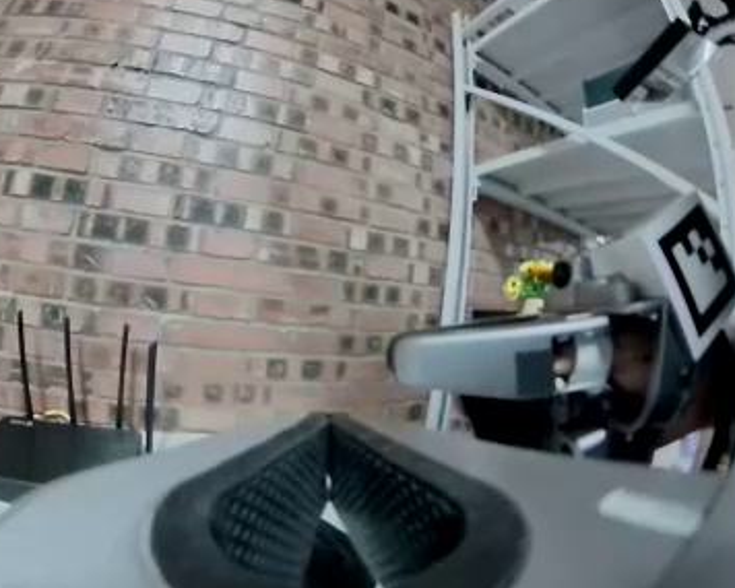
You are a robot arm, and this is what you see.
Question: How far does pixel <368, 126> lie from the point of view of this shot? Roughly is fine. Write numbers in words.
Answer: sixty-nine centimetres

Question: Pixel <529, 71> — depth? Roughly is fine. Write numbers in words.
Answer: eighty-four centimetres

Question: Estimate depth: pixel <184, 15>. Roughly is fine. Write numbers in words.
Answer: forty-four centimetres

Question: Compute the depth difference, pixel <178, 122> minus pixel <508, 333>. Roughly is fine. Write numbers in words.
Answer: thirty-six centimetres

Question: depth from camera for pixel <349, 71>
Roughly is fine. Write numbers in words.
Answer: sixty-five centimetres

Question: Work out how far pixel <451, 213> is from the camera's viewpoint. Roughly is fine. Write numbers in words.
Answer: seventy-nine centimetres

